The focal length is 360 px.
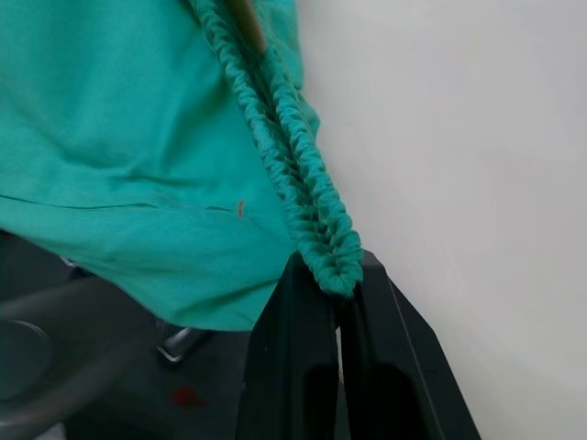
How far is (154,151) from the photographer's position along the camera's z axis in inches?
4.51

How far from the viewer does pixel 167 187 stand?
0.383 feet

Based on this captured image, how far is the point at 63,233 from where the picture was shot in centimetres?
11.5

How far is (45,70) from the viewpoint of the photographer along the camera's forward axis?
0.11 metres

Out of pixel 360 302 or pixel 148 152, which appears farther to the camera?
pixel 148 152

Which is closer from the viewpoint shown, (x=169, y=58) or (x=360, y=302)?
(x=360, y=302)

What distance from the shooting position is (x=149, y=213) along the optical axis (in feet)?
0.37

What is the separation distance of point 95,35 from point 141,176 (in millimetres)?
45

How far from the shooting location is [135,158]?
4.52 inches

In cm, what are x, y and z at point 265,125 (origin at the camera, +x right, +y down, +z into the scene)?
(-0.5, -2.2, 8.4)

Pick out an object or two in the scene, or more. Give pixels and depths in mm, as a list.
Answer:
- waistband [303, 197]: 78 mm

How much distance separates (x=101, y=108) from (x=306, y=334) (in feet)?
0.32

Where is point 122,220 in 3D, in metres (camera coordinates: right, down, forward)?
(-0.053, 0.000, 0.114)

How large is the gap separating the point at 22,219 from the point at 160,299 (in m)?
0.05

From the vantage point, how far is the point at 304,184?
7.9 cm

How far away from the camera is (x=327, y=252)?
7.5 centimetres

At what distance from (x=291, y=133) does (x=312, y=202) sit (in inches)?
0.66
